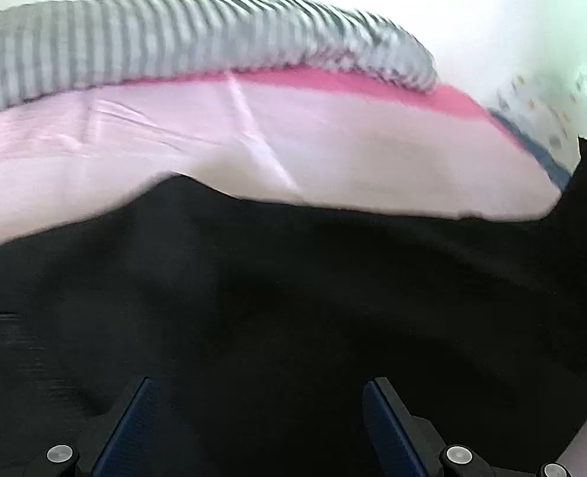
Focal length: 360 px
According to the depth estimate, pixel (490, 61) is 720 mm from the camera.
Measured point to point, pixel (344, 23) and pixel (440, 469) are 503 mm apart.
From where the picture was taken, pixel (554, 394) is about 185 mm away.
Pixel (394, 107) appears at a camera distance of 441 mm.
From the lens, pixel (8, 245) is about 135 mm away.
